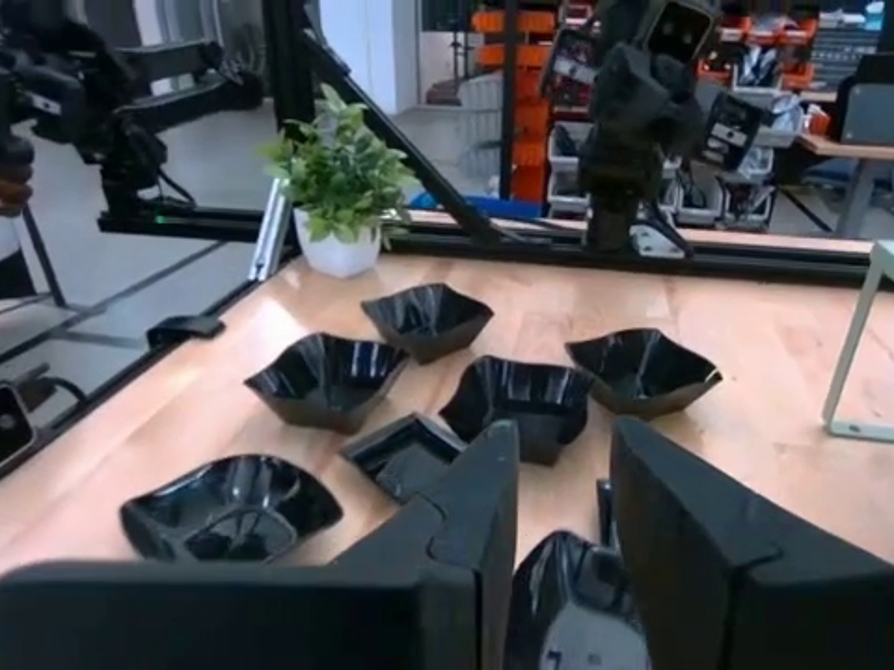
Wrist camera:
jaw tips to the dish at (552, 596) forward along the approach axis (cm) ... 11.4
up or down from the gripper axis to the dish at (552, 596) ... down
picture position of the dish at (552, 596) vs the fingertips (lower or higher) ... lower
